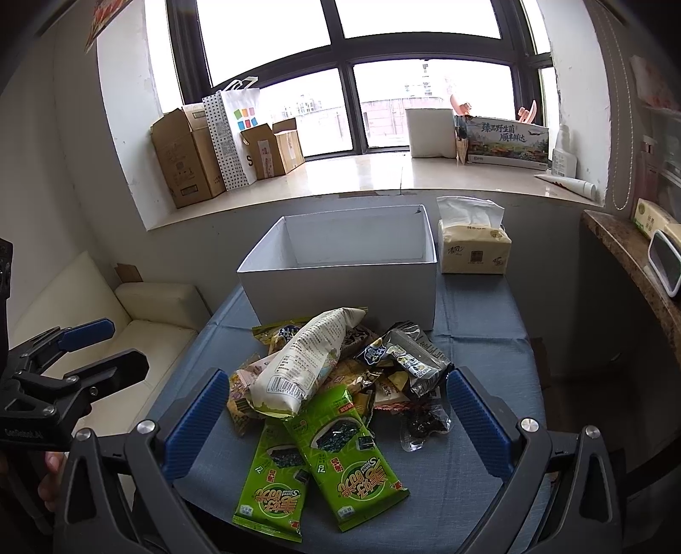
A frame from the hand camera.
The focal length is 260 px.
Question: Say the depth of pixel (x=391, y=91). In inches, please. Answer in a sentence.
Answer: The distance between the lens and pixel (x=391, y=91) is 31.3 inches.

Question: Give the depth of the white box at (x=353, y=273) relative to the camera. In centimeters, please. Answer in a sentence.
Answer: The depth of the white box at (x=353, y=273) is 33.5 centimeters.

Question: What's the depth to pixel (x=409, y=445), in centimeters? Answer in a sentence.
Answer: The camera is separated from pixel (x=409, y=445) by 24.8 centimeters.

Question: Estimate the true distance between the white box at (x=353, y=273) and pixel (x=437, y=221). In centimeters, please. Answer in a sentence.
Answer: Measured in 3D, the distance from the white box at (x=353, y=273) to pixel (x=437, y=221) is 31.9 centimeters.

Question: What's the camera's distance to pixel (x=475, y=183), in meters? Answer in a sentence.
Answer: From the viewpoint of this photo, pixel (x=475, y=183) is 0.505 meters away.

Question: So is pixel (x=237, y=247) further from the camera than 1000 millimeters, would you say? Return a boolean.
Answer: false

